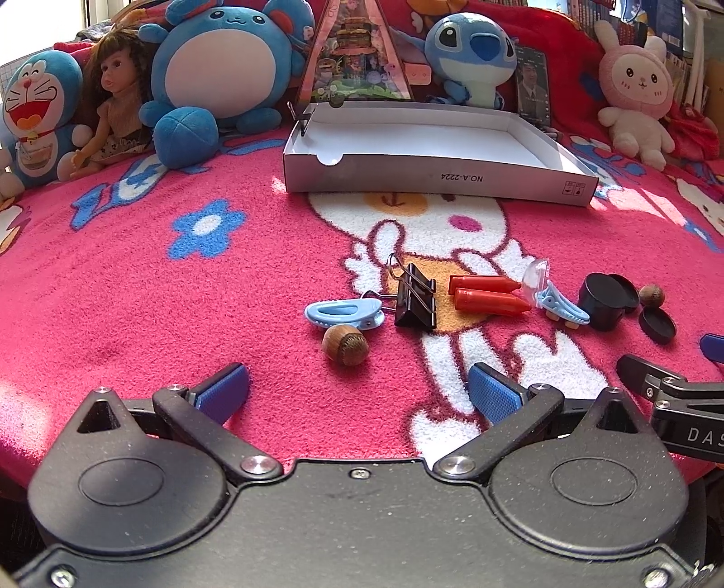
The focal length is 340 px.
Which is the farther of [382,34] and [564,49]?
[564,49]

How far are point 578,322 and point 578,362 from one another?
0.090 feet

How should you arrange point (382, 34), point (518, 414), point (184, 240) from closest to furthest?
point (518, 414) < point (184, 240) < point (382, 34)

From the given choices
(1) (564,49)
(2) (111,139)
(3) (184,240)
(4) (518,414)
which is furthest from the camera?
(1) (564,49)

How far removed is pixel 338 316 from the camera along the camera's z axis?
0.165 m

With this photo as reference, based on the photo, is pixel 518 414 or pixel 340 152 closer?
pixel 518 414

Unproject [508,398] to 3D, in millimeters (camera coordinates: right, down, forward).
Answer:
(49, 38, 100)

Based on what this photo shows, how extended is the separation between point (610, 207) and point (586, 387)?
0.257 metres

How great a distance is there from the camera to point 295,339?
165 millimetres

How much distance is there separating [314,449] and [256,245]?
0.145m

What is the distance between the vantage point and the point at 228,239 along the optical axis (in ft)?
0.746

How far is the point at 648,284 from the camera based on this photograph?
0.651ft

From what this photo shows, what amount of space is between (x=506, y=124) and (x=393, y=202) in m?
0.306

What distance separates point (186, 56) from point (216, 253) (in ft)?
0.988

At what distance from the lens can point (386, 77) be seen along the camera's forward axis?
0.405m

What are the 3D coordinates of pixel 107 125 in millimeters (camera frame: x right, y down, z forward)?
(-392, -248, 371)

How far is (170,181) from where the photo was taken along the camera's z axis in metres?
0.303

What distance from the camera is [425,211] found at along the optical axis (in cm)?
25.5

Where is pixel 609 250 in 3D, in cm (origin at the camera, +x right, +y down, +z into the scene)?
(21.3, -2.9, 23.0)

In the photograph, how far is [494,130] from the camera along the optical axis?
434mm

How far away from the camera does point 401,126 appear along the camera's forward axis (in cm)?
41.9

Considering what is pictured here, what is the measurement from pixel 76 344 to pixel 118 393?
0.060m

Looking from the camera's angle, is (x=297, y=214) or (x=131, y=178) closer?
(x=297, y=214)
